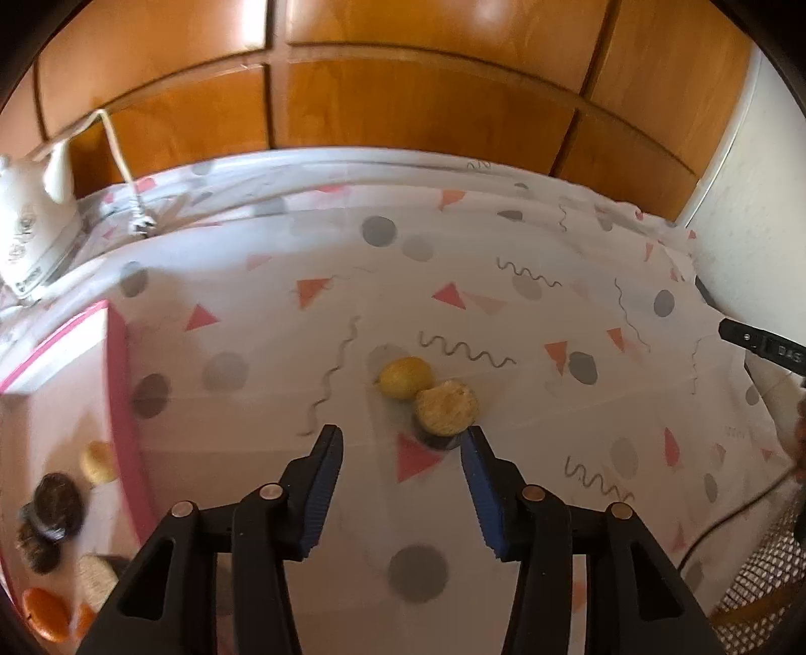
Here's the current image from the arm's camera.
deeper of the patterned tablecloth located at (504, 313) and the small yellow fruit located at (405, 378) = patterned tablecloth
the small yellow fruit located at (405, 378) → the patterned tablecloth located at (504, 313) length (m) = 0.111
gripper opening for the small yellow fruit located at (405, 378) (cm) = 3.0
